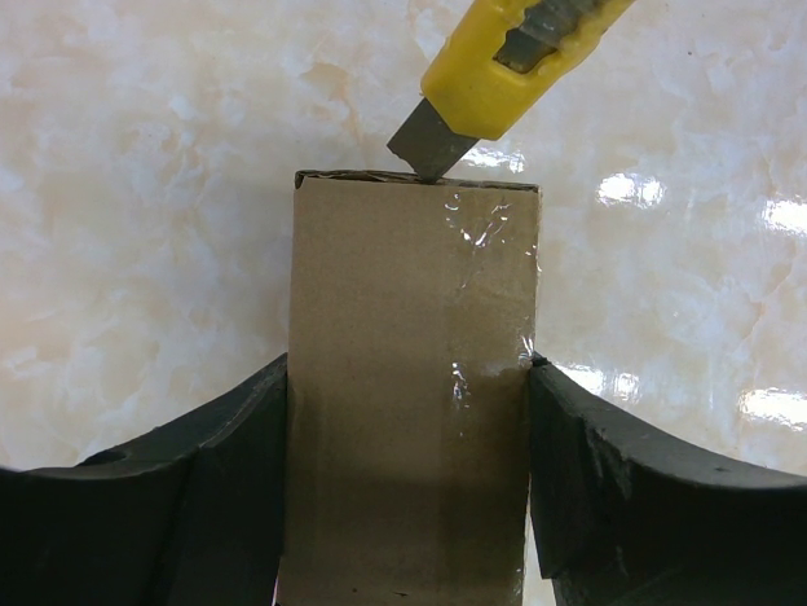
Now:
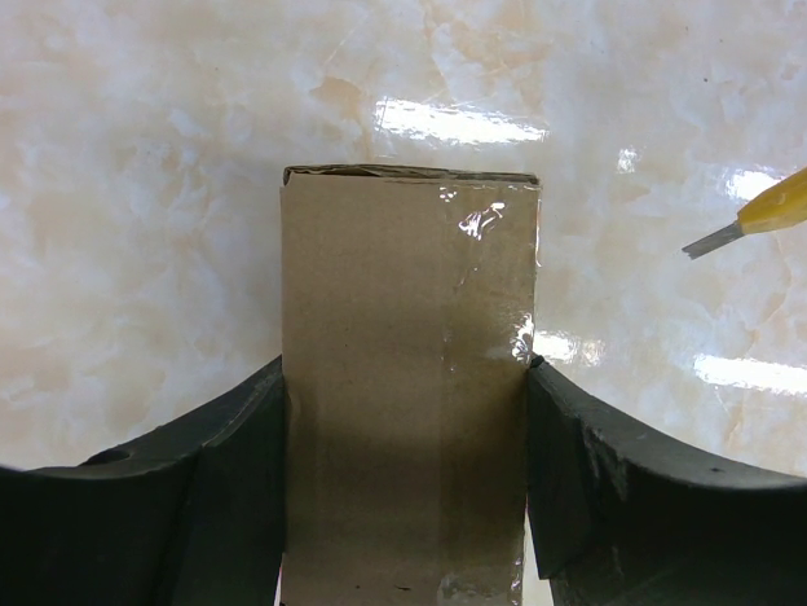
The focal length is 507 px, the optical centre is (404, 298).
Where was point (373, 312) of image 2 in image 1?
moved
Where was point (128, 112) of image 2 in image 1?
[132, 98]
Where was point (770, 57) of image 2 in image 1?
[755, 29]
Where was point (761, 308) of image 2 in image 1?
[765, 280]
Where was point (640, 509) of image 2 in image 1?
on the gripper
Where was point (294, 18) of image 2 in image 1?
[285, 10]
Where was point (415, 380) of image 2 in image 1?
moved
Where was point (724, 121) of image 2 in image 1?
[712, 92]
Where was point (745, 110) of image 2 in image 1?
[733, 81]
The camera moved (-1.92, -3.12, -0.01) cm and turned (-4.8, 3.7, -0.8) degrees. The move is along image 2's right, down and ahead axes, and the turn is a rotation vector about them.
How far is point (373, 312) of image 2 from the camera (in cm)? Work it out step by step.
Same point in image 1: it moved, so can't triangulate
Depth by eye ≈ 11.9 cm
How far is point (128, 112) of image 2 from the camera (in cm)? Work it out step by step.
Same point in image 1: (132, 98)
Lens distortion: small
With the camera's turn undone = (132, 98) rotated by (4.8, -3.7, 0.8) degrees = (80, 34)
Disparity in y = 34 − 112 = -78 px
Pixels from centre = 34 − 298 = -264 px
Depth = (focal length × move down − pixels from centre × move ahead) ÷ disparity = (507 × (-3.12) − (-264) × (-0.01)) ÷ (-78) = (-1581.84 − 2.64) ÷ (-78) = -1584.48 ÷ (-78) = 20.3 cm
